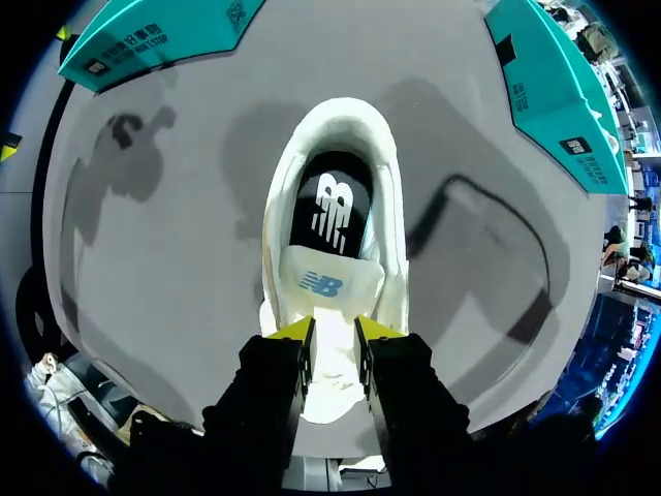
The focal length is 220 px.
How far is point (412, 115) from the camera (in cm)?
20.3
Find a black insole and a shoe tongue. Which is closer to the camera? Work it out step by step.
Black insole: pixel (336, 190), depth ≈ 16.4 cm
Shoe tongue: pixel (317, 279), depth ≈ 11.9 cm
Compare the depths: 11.9 < 16.4
Closer: shoe tongue
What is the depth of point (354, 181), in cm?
16.3
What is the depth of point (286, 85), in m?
0.19
